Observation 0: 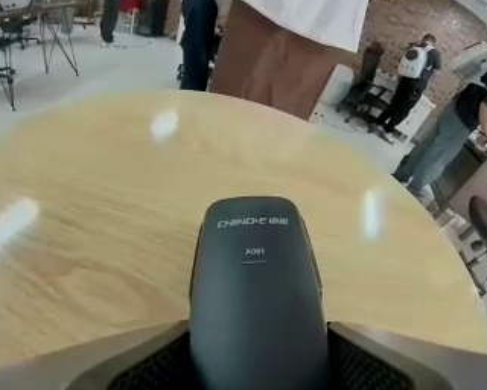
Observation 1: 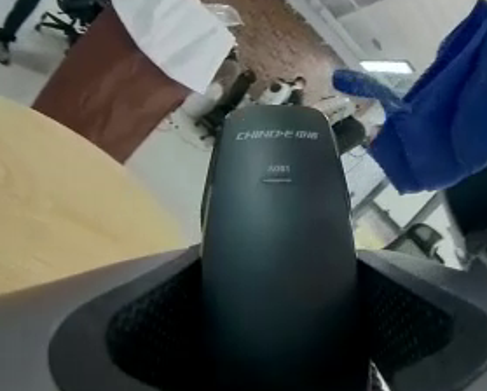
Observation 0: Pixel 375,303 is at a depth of 158 millimetres.
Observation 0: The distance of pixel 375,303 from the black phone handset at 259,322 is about 126 millimetres.
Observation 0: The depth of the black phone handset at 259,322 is 90 millimetres.
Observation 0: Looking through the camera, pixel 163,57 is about 2994 millimetres away.
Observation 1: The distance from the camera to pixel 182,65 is 747 millimetres.
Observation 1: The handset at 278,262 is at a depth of 102 millimetres.
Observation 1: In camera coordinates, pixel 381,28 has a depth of 2694 millimetres.
